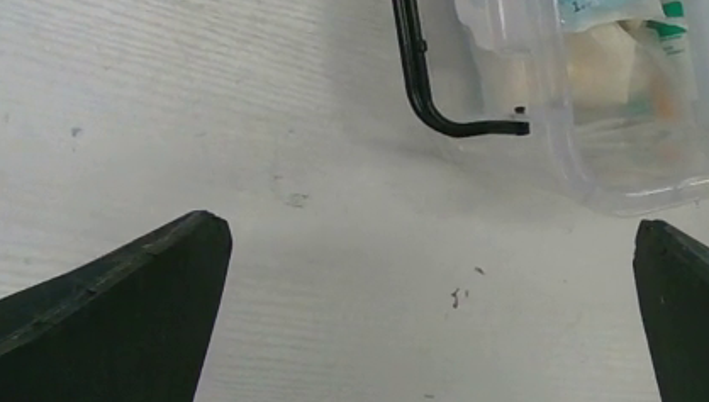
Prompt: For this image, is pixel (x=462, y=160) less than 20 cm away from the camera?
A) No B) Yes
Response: A

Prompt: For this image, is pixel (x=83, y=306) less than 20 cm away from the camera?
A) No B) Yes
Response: B

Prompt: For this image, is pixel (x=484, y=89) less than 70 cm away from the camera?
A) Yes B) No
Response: A

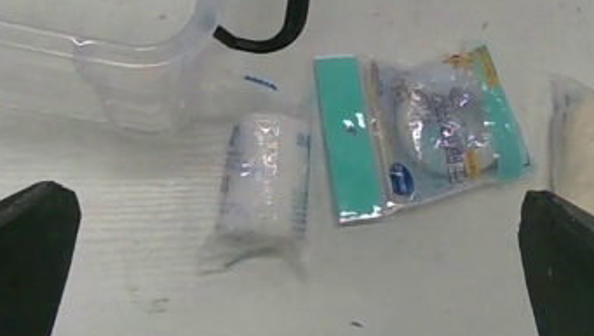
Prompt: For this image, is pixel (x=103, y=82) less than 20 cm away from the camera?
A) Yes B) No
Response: B

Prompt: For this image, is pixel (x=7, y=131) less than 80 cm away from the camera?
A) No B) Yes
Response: B

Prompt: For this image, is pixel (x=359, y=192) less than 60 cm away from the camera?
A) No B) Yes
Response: B

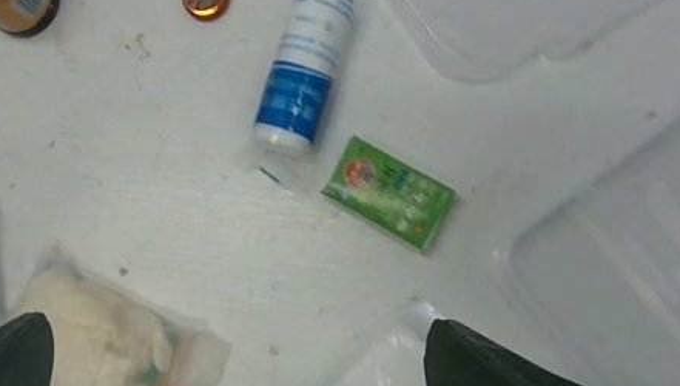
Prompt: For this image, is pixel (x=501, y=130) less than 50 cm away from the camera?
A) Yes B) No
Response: A

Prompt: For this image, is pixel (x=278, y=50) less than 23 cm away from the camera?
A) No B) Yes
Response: A

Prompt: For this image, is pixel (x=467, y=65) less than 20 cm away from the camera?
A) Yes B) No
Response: B

